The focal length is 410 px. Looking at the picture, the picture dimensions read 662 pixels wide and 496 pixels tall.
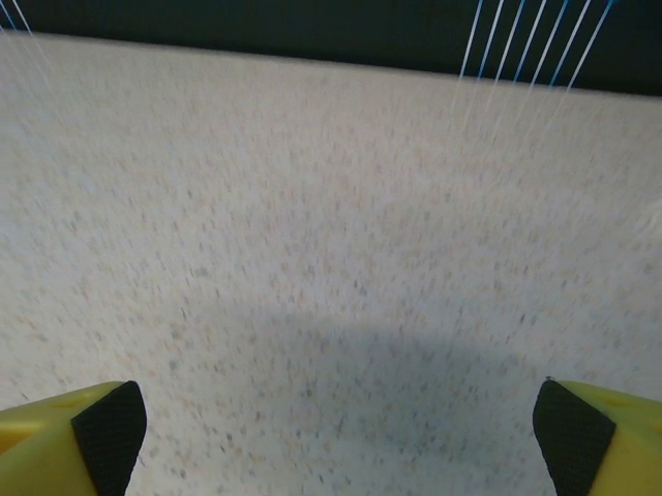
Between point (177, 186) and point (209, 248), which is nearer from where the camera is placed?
point (209, 248)

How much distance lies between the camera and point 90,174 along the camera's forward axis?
310 millimetres

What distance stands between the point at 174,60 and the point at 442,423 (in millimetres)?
432

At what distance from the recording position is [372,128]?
0.35 metres

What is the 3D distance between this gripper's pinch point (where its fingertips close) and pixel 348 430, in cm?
11.5

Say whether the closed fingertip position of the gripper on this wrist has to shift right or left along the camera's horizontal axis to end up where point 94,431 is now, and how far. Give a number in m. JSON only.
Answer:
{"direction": "left", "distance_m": 0.047}

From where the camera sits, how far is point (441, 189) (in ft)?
1.01

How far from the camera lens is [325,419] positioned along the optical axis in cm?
19.9

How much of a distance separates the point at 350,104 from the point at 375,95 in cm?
3.1

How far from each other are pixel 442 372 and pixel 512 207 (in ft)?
0.48

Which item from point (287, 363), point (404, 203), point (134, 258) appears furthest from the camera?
point (404, 203)

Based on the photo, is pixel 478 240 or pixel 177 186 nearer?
pixel 478 240

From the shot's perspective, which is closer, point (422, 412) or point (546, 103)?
point (422, 412)

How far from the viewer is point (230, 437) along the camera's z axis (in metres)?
0.19

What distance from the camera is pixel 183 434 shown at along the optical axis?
19.3cm

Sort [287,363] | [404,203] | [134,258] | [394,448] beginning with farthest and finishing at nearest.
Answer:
[404,203], [134,258], [287,363], [394,448]

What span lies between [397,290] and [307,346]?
0.214ft

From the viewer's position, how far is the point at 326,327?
23.1 cm

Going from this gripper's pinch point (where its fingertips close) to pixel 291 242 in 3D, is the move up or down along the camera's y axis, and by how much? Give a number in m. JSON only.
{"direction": "up", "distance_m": 0.041}

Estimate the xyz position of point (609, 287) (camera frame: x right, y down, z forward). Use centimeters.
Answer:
(17.4, 2.2, 25.2)

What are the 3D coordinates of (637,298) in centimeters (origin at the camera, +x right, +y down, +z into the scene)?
(18.9, 2.8, 24.8)

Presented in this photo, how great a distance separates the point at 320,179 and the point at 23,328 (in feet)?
0.69

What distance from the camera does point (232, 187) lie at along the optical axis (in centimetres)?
30.3

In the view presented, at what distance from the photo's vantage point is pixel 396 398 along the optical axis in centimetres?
20.6

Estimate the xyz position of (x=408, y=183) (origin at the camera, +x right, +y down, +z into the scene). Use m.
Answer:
(0.058, -0.053, 0.310)

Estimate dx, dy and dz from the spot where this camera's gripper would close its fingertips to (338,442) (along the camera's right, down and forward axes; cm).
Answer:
(0.2, 5.6, 9.9)

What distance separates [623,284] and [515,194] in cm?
9.4
